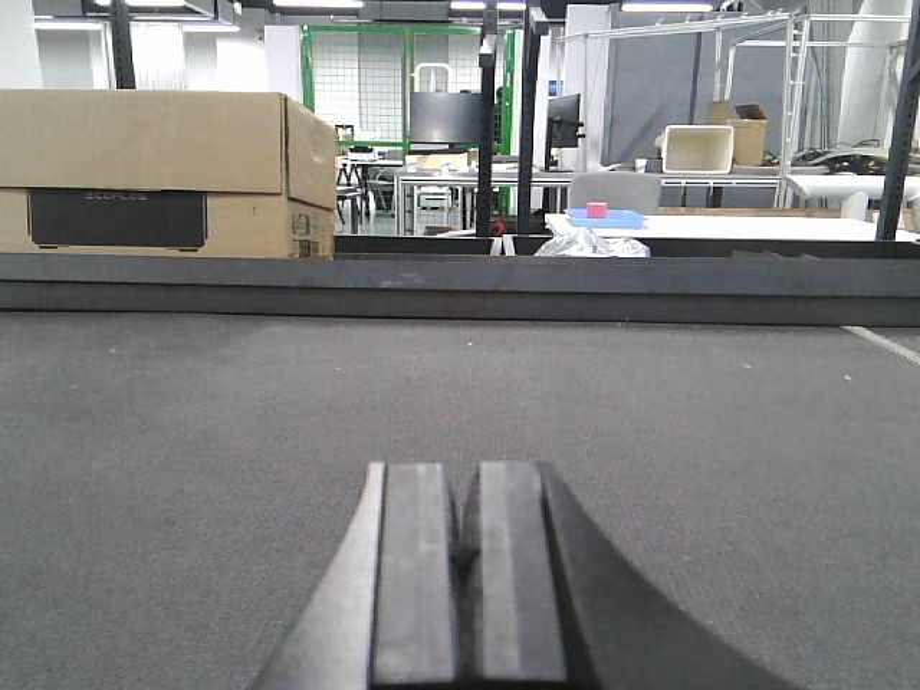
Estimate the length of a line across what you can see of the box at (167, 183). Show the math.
Physical size ≈ 21.4 cm
Endpoints: (166, 252), (169, 92)
Apparent size = √((169 − 166)² + (252 − 92)²) = 160 px
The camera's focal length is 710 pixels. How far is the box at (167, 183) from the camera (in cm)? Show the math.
Depth = focal length × physical size ÷ apparent size = 710 × 21.4 ÷ 160 = 95.0 cm
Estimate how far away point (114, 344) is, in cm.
84.5
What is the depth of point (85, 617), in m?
0.364
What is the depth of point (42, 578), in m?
0.398
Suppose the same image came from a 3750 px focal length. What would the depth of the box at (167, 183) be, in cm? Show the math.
Depth = focal length × physical size ÷ apparent size = 3750 × 21.4 ÷ 160 = 501.6 cm
